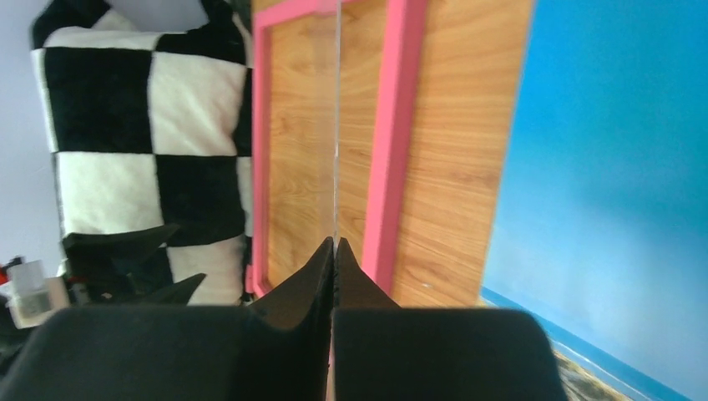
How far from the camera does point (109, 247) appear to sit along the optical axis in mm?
456

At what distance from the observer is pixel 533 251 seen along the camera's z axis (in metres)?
0.192

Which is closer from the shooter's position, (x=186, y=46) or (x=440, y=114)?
(x=440, y=114)

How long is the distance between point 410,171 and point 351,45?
14.2 centimetres

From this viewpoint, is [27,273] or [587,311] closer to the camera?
[587,311]

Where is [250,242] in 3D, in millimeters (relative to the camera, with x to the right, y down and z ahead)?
(-181, 80, 649)

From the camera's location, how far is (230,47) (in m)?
0.544

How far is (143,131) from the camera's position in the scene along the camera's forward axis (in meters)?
0.522

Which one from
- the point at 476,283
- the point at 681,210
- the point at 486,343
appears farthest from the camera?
the point at 476,283

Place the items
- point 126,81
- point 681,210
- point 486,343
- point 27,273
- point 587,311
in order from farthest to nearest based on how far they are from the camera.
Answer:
point 126,81 > point 27,273 > point 587,311 > point 681,210 > point 486,343

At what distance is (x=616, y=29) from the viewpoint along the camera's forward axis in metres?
0.155

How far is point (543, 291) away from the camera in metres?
0.191

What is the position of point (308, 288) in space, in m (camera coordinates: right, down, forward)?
(-0.011, 0.023, 0.091)

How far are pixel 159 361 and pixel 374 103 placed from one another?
0.300 m

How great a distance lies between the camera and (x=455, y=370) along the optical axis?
30 millimetres

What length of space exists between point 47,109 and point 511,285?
2.134 feet

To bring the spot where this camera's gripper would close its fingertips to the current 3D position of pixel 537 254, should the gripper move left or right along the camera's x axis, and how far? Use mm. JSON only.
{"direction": "right", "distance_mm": 105}

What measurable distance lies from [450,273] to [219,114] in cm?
44.0

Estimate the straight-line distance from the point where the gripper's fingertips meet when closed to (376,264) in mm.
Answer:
159

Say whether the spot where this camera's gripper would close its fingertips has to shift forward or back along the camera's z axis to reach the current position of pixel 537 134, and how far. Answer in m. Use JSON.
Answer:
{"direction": "forward", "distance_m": 0.038}

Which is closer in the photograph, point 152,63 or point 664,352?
point 664,352

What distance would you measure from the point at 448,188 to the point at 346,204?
0.141m

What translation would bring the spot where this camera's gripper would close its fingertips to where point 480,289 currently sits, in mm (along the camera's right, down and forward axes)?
(87, 37, 76)

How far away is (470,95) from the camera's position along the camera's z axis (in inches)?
8.89

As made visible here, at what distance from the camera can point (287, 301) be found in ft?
0.270

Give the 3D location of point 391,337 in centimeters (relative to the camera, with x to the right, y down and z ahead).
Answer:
(0.4, 1.2, 3.2)

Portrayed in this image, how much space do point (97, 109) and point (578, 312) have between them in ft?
2.018
